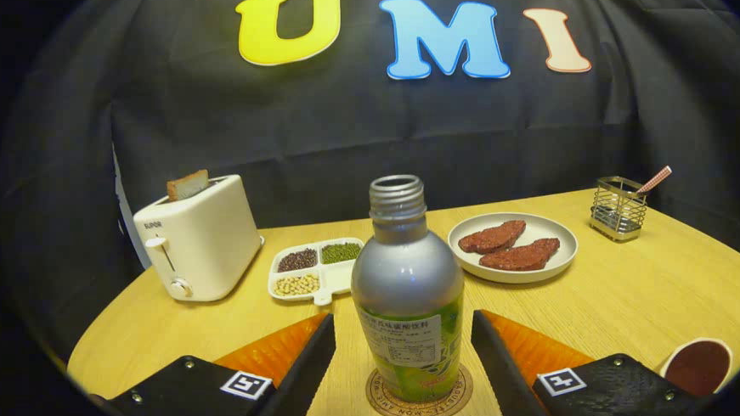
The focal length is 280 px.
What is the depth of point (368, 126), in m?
0.604
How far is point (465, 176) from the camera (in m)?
0.684
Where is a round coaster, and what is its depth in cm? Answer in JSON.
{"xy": [401, 411], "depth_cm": 15.0}
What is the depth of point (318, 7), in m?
0.485
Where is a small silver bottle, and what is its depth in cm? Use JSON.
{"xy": [409, 275], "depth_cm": 11.1}
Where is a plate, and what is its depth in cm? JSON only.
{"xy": [541, 228], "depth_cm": 42.0}
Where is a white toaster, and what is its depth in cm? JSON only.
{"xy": [201, 237], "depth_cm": 27.7}
